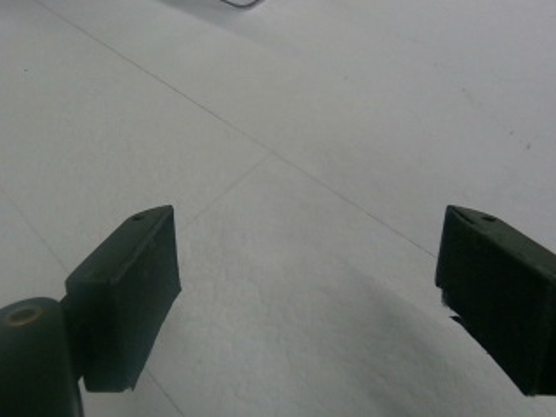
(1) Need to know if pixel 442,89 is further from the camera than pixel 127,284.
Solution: Yes
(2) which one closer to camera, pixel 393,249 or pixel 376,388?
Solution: Pixel 376,388
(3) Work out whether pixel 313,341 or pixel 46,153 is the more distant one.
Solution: Pixel 46,153
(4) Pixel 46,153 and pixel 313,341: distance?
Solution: ~15 cm
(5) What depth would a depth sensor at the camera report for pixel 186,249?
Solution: ~14 cm
